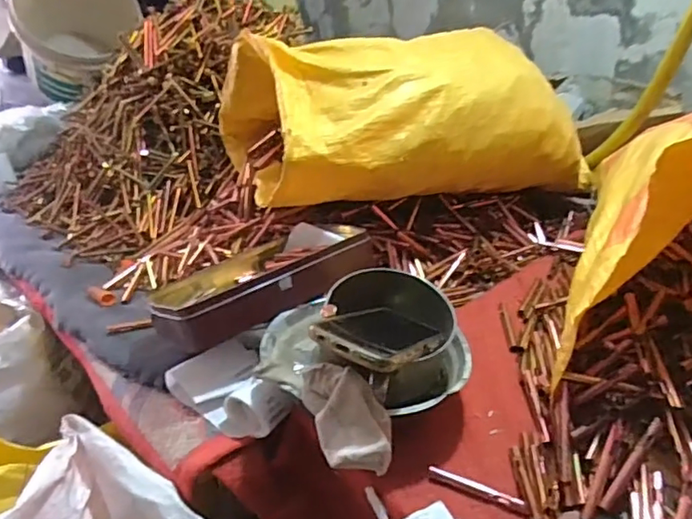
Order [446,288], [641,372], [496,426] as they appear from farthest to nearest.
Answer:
1. [446,288]
2. [496,426]
3. [641,372]

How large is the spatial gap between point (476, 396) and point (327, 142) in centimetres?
35.3

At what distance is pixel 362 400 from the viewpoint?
0.466 metres

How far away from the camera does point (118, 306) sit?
80.6cm

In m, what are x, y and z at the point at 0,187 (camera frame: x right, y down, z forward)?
(-0.771, -0.162, 1.262)

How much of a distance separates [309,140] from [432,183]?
20.5cm

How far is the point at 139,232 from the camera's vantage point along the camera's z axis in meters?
0.943

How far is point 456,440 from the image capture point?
1.770 feet

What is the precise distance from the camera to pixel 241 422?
58.1cm

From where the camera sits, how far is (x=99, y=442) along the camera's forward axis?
543 millimetres

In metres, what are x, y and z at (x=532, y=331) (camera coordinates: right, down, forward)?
(0.216, 0.084, 0.656)

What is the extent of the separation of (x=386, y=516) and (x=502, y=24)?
40.06 inches

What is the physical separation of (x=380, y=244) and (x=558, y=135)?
320 mm

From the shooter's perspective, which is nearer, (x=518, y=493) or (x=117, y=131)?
(x=518, y=493)

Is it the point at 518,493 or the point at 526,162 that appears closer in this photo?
the point at 518,493

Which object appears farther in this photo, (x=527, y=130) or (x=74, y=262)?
(x=74, y=262)

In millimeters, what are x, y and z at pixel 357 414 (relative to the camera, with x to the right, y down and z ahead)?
(9, 126, 459)

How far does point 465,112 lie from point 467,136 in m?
0.033

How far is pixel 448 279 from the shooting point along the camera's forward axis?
0.812 metres

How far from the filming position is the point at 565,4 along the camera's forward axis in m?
1.065

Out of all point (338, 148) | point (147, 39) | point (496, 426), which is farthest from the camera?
point (147, 39)

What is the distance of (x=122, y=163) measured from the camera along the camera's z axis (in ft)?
3.378

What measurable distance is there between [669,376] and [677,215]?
0.134 m
